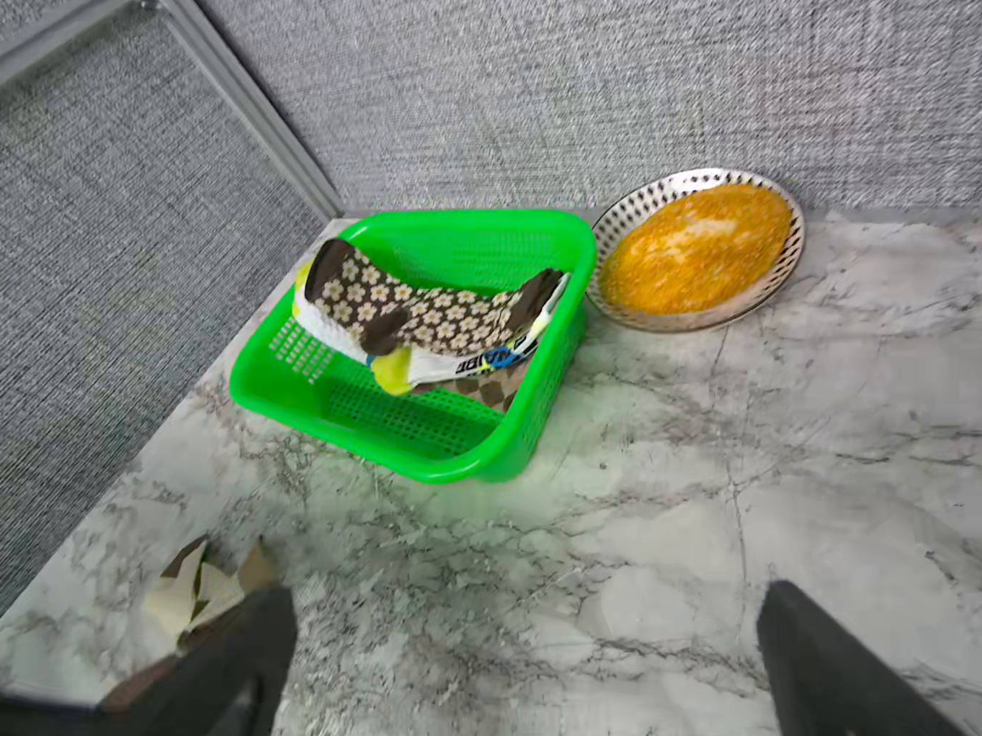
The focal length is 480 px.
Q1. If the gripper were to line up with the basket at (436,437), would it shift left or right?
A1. left

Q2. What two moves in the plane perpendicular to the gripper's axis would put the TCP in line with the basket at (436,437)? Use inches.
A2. 3.7 left, then 8.5 down

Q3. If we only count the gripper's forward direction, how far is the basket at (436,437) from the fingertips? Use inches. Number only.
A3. 13.3

